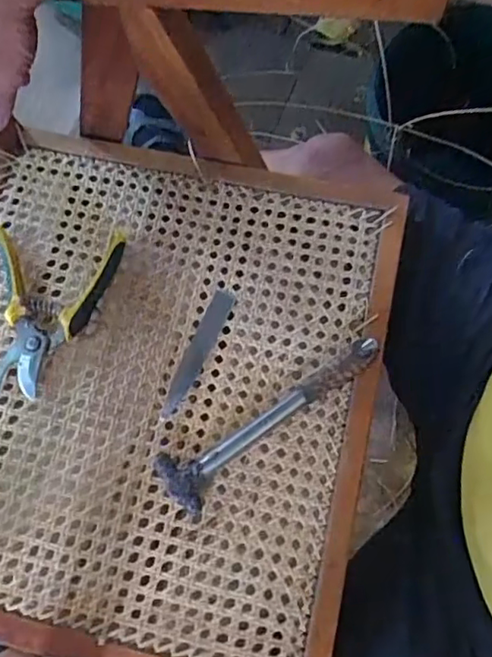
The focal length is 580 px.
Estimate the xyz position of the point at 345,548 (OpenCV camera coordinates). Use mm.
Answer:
(91, 203, 542)

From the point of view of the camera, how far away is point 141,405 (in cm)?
56.1

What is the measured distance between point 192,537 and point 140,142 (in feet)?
2.520

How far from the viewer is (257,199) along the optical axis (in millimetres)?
610

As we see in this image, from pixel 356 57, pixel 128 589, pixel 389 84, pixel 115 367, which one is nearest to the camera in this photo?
pixel 128 589

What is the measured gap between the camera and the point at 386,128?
2.496 feet

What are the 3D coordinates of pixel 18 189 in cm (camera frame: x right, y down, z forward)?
(-24.9, -15.2, 62.8)

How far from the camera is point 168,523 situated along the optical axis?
535 mm

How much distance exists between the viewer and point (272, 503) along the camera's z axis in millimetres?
536

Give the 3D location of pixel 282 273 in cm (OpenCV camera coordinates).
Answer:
(3.7, -5.7, 59.1)

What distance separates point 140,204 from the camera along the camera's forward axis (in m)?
0.615

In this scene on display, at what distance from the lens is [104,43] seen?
0.494m

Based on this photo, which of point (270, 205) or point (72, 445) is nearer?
point (72, 445)

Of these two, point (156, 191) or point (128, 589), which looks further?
point (156, 191)

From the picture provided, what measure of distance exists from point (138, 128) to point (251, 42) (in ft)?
0.810

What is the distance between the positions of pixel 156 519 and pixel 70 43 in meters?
0.878

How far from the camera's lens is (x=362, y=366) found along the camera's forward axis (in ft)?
1.806

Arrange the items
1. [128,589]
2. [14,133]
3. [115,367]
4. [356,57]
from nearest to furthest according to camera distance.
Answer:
[128,589], [115,367], [14,133], [356,57]

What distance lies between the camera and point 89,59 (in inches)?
20.78

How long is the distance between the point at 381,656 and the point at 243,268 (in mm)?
387

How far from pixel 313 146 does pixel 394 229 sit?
169mm

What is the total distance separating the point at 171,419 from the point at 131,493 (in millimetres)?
76

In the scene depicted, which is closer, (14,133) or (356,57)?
(14,133)
